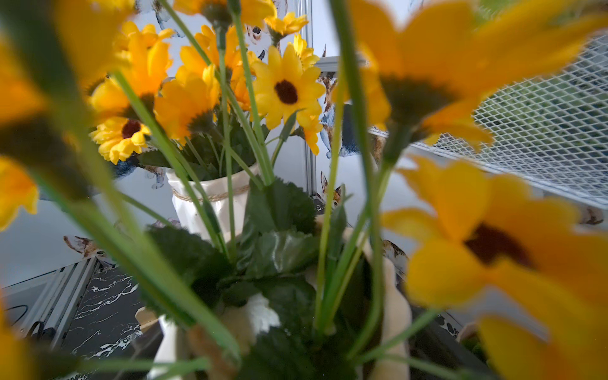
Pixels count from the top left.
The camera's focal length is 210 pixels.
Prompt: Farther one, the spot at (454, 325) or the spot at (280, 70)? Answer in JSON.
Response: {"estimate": "spot at (454, 325)"}

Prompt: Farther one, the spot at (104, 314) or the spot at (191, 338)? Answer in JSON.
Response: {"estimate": "spot at (104, 314)"}

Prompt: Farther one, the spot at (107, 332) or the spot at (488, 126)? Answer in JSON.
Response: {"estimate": "spot at (107, 332)"}

